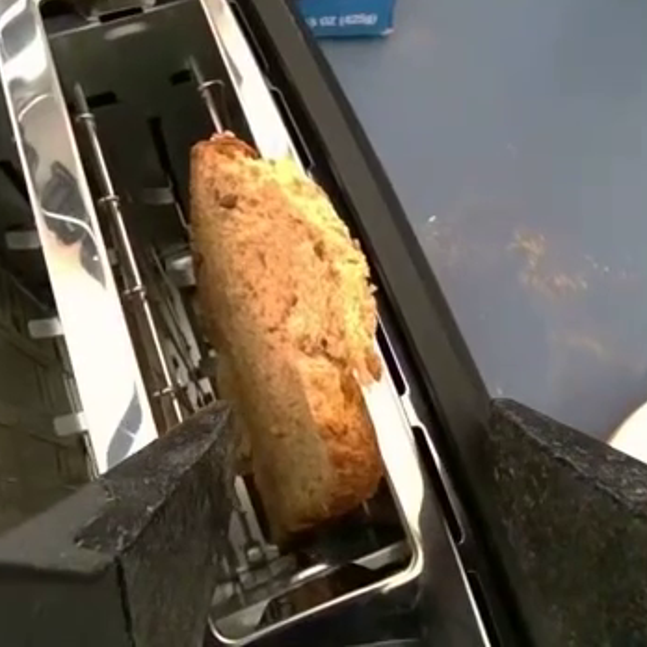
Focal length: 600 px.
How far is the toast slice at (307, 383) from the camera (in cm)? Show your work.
Physical size ≈ 7.6 cm
Opposite edges: (245, 142), (342, 514)
Apparent size = √((342 − 245)² + (514 − 142)²) = 384 px
Distance from the camera = focal length × physical size ÷ apparent size = 600 × 7.6 ÷ 384 = 11.9 cm
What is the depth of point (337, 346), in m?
0.11
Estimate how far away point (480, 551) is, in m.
0.10
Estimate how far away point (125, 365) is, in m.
0.11
